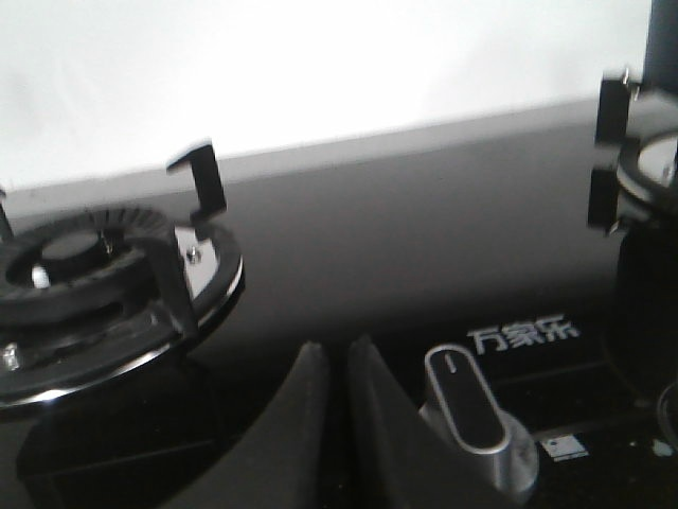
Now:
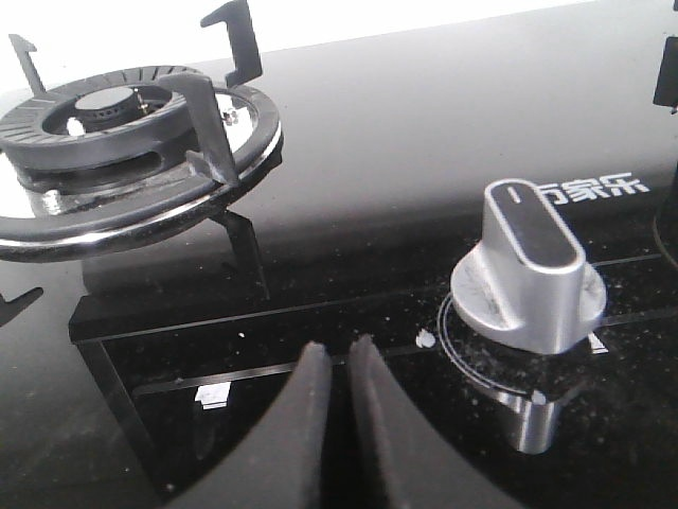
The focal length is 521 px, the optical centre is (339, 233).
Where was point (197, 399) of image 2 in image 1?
out of view
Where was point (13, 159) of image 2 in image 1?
out of view
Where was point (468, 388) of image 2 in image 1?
out of view
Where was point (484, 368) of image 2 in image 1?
out of view
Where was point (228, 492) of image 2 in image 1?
on the gripper
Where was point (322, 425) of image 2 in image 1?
on the gripper
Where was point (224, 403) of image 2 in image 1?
out of view
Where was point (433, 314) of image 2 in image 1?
hidden
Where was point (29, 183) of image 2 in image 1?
out of view
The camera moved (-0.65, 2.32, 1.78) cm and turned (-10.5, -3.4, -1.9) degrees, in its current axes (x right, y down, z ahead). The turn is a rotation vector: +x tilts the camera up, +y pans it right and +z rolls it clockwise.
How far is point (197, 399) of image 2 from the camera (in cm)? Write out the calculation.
Match in image 1: out of view, so can't triangulate
Estimated depth: about 16.3 cm
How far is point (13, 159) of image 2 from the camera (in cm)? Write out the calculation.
Match in image 1: out of view, so can't triangulate
Estimated depth: about 29.8 cm
